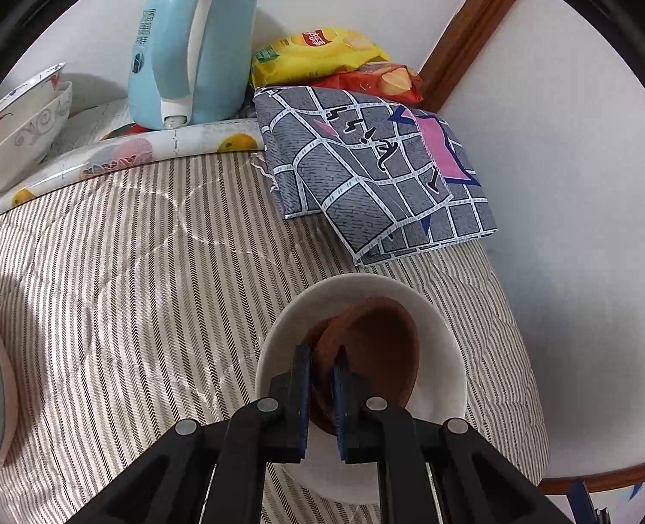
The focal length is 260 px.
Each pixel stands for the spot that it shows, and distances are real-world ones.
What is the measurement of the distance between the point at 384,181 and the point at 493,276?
0.203m

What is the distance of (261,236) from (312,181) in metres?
0.058

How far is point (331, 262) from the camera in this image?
0.211m

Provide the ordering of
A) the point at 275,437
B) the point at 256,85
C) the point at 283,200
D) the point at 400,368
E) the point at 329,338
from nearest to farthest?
1. the point at 275,437
2. the point at 329,338
3. the point at 400,368
4. the point at 283,200
5. the point at 256,85

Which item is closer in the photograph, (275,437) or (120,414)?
(275,437)

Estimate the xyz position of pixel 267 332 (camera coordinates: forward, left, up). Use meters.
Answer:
(0.168, 0.036, -0.046)

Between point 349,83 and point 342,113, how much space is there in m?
0.098

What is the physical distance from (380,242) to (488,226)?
0.537ft

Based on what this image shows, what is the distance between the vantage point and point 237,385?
14.4cm

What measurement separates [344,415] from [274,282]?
0.129 metres

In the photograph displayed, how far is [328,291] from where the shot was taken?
13.3 centimetres

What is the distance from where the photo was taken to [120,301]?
0.141 meters

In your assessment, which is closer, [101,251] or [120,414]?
[120,414]

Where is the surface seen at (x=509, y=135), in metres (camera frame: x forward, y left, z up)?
(0.330, -0.317, 0.225)

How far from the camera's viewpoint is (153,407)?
118 millimetres

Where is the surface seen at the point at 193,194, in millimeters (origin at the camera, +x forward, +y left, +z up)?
(202, 110, 60)

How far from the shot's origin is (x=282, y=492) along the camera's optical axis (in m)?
0.115

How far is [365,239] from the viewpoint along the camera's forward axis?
17.2 cm

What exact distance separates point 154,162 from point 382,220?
0.217 meters

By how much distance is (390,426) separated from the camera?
0.204 ft

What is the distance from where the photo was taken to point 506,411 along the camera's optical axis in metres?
0.199

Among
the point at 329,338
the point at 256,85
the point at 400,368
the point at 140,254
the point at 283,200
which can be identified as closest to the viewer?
the point at 329,338
